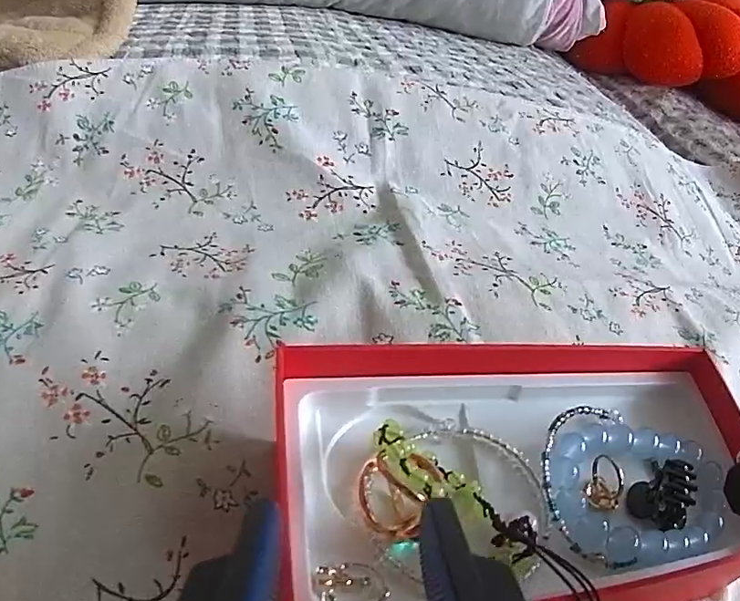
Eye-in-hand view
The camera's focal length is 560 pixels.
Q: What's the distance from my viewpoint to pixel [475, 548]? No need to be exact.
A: 148 millimetres.
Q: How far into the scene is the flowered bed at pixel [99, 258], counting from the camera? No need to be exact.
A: 278 millimetres.
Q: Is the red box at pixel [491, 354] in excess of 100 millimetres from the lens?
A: Yes.
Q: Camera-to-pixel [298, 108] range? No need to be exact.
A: 383 millimetres.
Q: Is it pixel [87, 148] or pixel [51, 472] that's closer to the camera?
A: Pixel [51, 472].
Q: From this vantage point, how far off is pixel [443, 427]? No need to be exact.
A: 188 millimetres.
